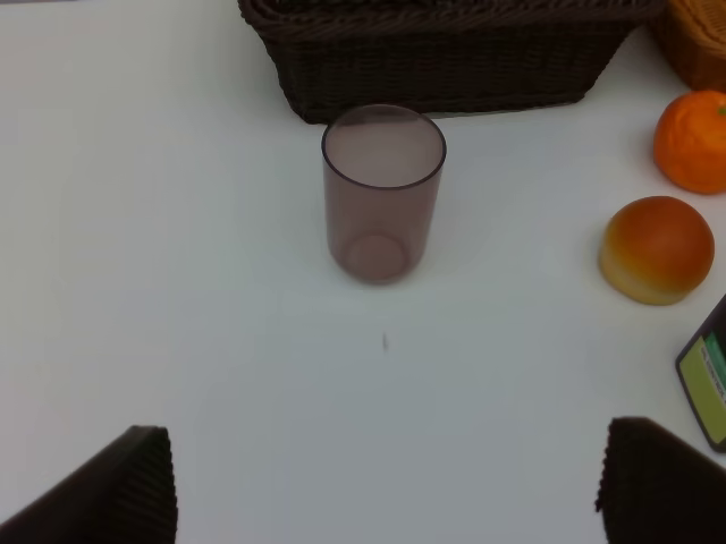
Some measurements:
**Compared with the cup, which side edge of the frame is the orange at (689, 146) farther from, right or left?**
left

**With the origin at the cup and x increasing to the right in the image, is the orange at (689, 146)'s x coordinate negative or positive?**
positive

